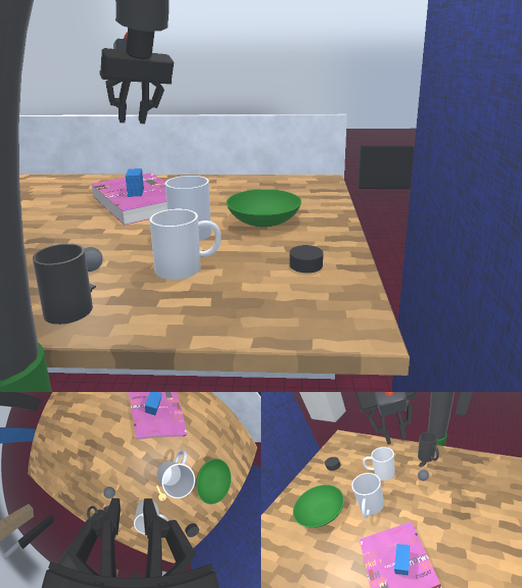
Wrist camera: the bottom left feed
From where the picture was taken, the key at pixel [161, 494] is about 34 cm away.
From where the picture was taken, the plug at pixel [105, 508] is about 38 cm away.
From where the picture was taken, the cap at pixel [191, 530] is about 34 cm away.
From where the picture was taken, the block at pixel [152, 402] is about 19 cm away.
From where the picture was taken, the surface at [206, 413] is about 22 cm away.
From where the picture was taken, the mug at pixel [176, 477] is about 31 cm away.
